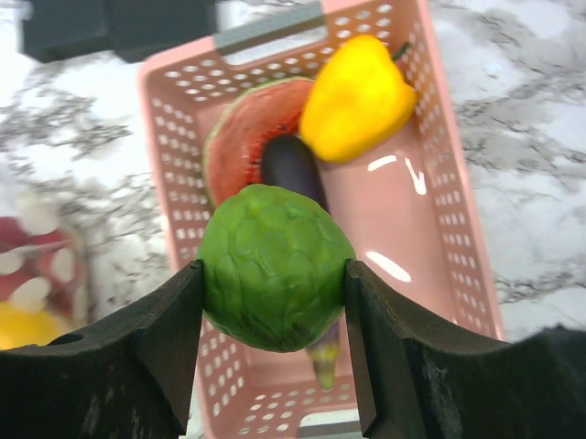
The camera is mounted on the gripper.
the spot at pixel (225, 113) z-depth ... 29.1 cm
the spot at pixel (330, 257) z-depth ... 13.6 cm
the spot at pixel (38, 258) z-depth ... 28.2 cm
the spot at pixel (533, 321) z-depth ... 29.1 cm
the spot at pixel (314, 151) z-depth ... 28.4 cm
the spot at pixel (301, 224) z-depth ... 13.8 cm
